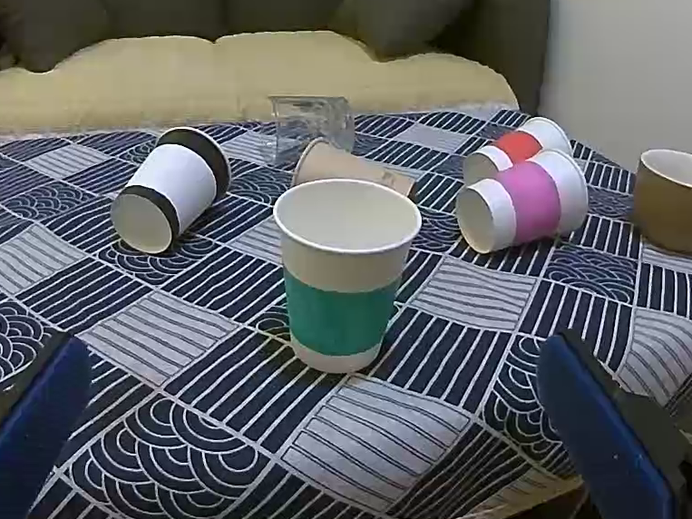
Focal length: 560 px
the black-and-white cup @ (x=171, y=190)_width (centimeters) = 6.2
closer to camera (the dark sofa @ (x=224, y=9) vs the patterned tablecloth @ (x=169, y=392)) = patterned tablecloth
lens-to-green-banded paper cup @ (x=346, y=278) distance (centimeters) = 26.6
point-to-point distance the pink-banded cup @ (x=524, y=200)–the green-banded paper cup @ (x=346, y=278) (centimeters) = 20.4
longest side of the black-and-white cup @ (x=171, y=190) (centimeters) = 11.0
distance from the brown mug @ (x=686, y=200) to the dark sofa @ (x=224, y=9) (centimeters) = 128.8
